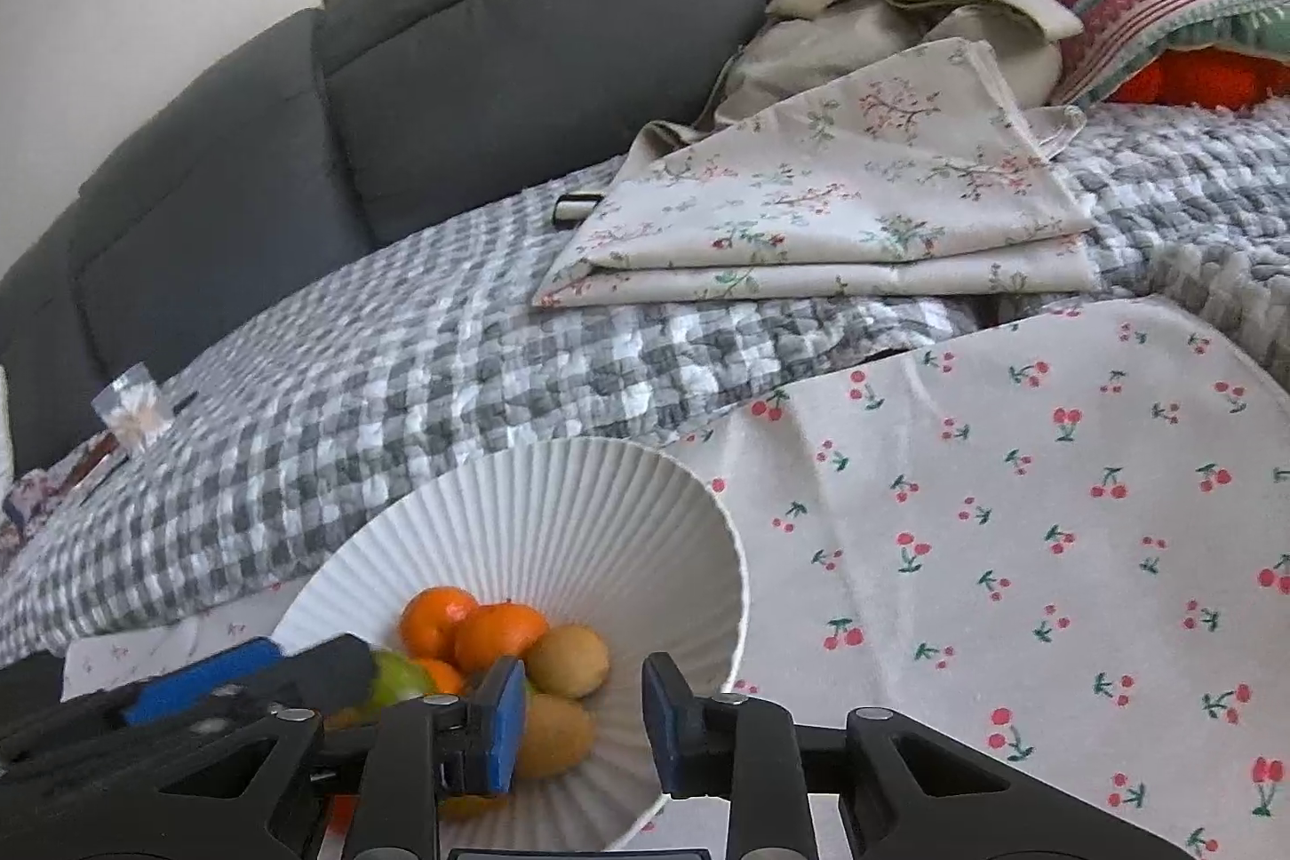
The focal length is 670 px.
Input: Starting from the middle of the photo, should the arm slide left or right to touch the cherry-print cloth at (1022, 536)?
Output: right
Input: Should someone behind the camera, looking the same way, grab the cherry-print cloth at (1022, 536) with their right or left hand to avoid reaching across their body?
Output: right
